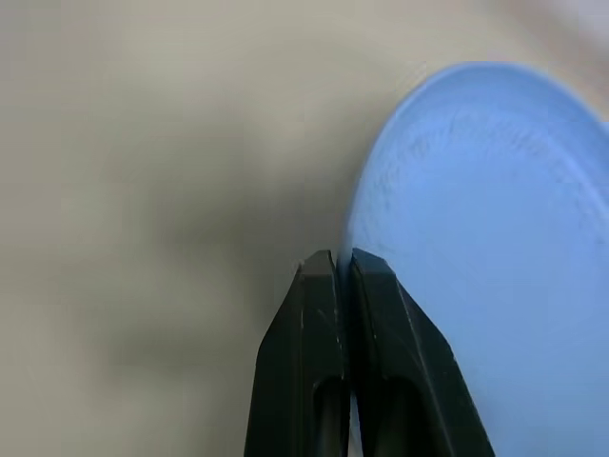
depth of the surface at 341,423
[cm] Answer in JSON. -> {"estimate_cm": 6.3}
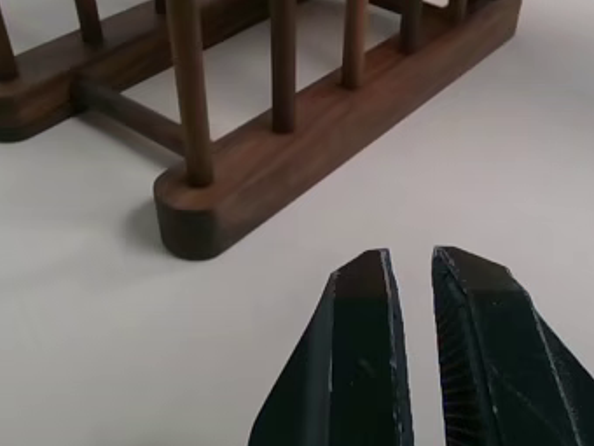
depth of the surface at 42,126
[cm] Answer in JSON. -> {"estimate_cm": 25.5}
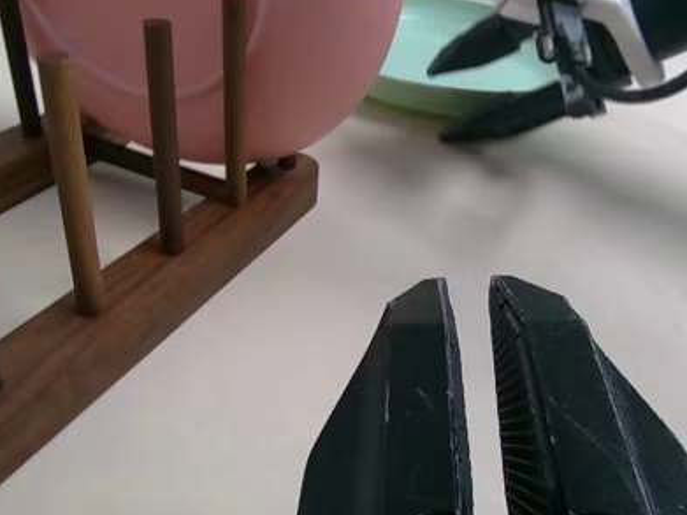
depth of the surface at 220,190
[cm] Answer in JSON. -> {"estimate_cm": 27.2}
